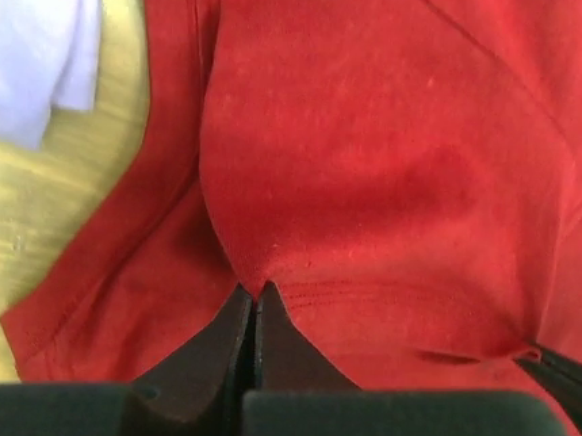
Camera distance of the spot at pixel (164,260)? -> About 20.0 cm
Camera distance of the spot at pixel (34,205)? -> About 19.0 cm
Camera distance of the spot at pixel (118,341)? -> About 20.3 cm
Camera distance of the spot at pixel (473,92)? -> About 23.1 cm
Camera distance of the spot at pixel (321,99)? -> About 20.5 cm
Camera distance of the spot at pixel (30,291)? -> About 19.8 cm
